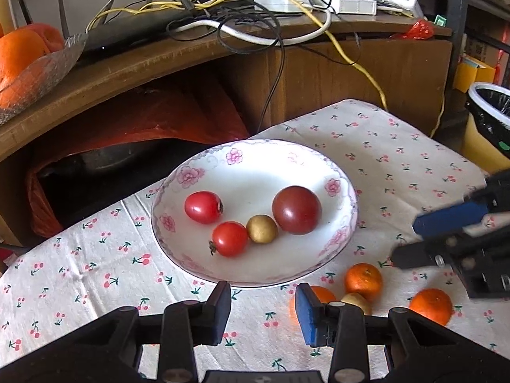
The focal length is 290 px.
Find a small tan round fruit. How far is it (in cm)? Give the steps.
Location: (261, 226)
Edge pixels: (246, 229), (277, 229)
Span in the image = 277 - 246 = 31 px
Real span: about 2.5 cm
Depth = focal length * real span / span in the image = 290 * 2.5 / 31 = 23.4 cm
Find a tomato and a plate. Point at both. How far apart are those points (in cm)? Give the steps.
Tomato: pixel (204, 207), depth: about 25.4 cm
Plate: pixel (248, 172), depth: about 31.2 cm
Gap in the image plane: about 5.4 cm
Depth gap = 31.2 - 25.4 = 5.8 cm
Straight-line distance = sqrt(gap in the image plane^2 + depth gap^2) = sqrt(5.4^2 + 5.8^2) = 7.9 cm
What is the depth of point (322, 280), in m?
0.232
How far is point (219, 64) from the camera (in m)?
0.508
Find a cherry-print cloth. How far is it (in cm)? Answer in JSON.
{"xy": [106, 262], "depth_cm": 24.6}
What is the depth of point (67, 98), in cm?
21.4
